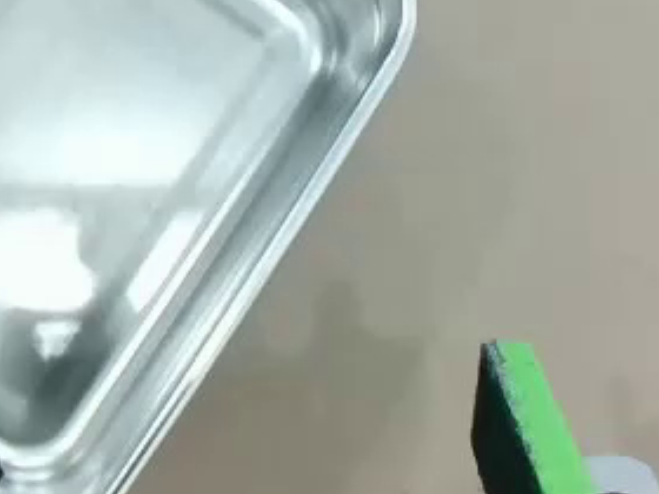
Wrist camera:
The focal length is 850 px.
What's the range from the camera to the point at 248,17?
25.1 cm
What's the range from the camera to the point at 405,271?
26.4 cm
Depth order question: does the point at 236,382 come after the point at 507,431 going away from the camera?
Yes
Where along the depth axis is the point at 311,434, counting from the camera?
25.6 cm
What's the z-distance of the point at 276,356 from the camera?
25.3 cm
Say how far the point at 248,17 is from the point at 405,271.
9.1 cm
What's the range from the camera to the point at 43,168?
23.4 cm
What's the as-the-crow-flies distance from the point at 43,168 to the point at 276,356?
8.8 cm
